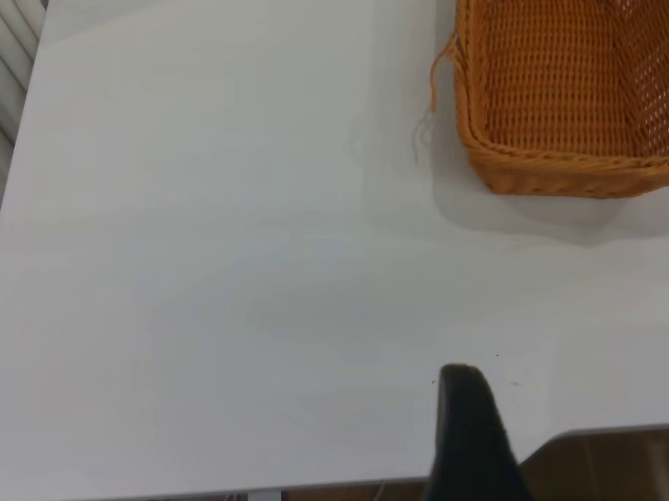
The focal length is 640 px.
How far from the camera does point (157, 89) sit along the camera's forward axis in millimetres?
621

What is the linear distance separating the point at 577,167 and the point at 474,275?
11.4 cm

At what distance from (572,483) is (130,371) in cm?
84.8

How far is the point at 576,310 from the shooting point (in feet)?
1.63

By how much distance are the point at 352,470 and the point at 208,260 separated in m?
0.21

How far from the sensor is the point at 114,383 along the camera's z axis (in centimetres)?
49.0

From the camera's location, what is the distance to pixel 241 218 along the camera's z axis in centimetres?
55.0

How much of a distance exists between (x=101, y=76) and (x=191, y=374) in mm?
325

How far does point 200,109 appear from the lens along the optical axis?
0.61 metres

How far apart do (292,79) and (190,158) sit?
4.97 inches

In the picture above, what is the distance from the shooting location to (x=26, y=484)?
460mm

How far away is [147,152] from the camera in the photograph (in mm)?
587

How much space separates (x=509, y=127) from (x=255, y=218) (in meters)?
0.24

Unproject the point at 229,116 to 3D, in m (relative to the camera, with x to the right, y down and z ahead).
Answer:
(-0.105, -0.133, 0.602)

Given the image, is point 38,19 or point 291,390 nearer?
point 291,390

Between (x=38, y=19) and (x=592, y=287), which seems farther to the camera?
(x=38, y=19)

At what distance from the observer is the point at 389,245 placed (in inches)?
20.92

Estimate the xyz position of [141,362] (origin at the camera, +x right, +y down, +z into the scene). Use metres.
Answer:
(-0.154, 0.081, 0.496)

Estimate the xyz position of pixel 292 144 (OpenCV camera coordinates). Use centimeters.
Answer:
(-4.5, -10.4, 58.4)

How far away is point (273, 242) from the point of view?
1.765ft
